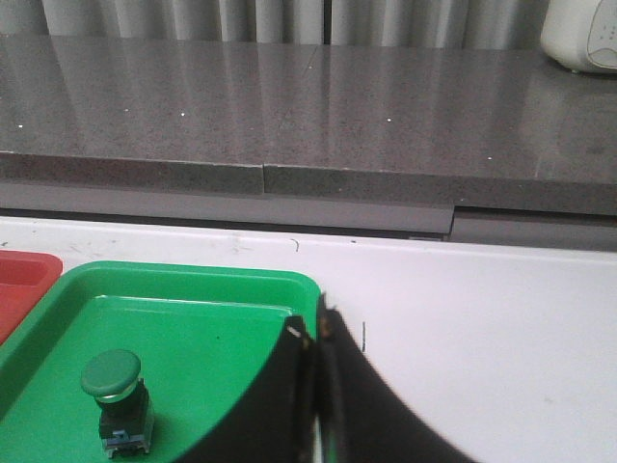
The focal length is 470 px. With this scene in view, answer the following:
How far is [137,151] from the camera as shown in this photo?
1.894 feet

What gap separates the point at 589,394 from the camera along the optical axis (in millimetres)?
394

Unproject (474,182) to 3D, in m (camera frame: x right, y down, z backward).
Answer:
(0.188, -0.042, -0.529)

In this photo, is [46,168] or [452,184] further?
[46,168]

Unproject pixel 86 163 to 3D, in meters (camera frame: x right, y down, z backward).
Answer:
(-0.261, -0.068, -0.570)

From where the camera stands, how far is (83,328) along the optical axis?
1.487ft

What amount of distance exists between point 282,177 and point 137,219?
0.214 metres

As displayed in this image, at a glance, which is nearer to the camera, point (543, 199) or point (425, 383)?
point (425, 383)

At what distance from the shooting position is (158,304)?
19.04 inches

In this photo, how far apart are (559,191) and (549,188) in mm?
12

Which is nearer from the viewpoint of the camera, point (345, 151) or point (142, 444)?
point (142, 444)

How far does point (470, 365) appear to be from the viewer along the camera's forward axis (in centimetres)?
42.1

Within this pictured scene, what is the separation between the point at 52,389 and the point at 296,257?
273 millimetres

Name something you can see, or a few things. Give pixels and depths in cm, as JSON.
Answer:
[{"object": "green button", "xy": [117, 401], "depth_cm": 31.3}]

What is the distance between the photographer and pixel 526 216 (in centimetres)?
55.8

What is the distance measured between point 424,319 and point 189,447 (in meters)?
0.244

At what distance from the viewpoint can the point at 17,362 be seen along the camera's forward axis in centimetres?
39.0

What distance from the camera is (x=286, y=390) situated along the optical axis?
0.079 meters
